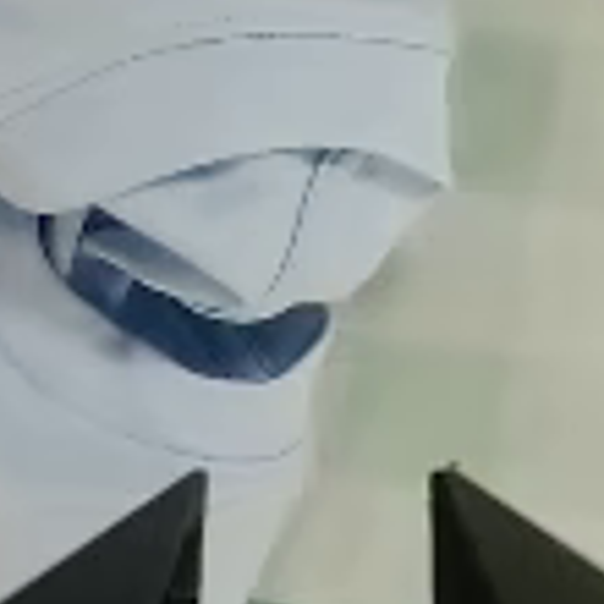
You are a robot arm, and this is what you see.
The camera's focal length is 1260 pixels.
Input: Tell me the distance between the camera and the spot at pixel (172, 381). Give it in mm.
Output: 337
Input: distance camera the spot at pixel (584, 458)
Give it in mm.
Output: 331
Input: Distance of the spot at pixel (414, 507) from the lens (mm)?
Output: 339
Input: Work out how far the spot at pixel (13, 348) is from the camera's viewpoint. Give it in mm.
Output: 340
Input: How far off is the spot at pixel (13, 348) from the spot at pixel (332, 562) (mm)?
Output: 104
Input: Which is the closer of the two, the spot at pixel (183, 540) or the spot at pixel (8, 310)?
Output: spot at pixel (183, 540)
